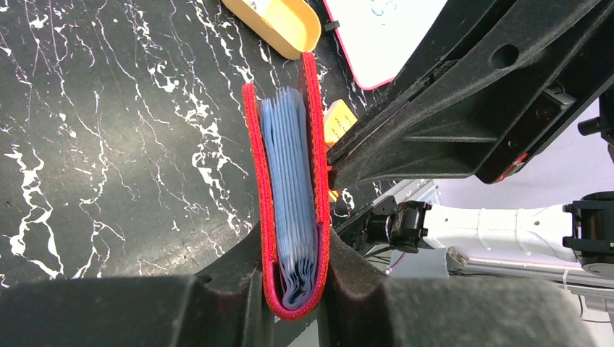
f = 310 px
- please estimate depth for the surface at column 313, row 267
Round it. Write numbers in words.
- nine centimetres
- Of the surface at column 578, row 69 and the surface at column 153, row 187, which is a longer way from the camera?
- the surface at column 153, row 187
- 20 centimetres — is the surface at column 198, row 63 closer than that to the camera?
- no
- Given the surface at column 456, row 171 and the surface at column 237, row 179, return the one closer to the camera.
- the surface at column 456, row 171
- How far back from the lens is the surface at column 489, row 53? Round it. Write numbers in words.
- eleven centimetres
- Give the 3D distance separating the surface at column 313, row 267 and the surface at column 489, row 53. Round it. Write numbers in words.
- ten centimetres
